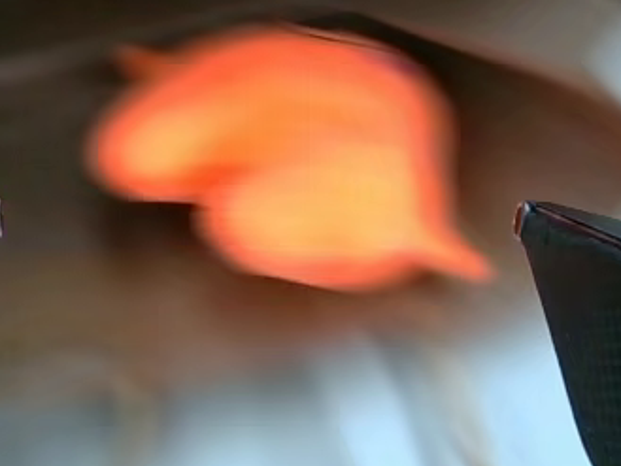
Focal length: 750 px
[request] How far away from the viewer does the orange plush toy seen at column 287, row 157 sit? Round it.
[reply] Around 0.18 metres
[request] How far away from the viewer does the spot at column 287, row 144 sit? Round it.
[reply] Around 0.18 metres
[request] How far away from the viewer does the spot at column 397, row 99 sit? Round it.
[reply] Around 0.19 metres
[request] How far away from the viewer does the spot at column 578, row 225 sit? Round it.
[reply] Around 0.10 metres
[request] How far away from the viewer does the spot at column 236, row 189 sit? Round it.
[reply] Around 0.18 metres
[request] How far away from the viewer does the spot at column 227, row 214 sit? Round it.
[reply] Around 0.18 metres
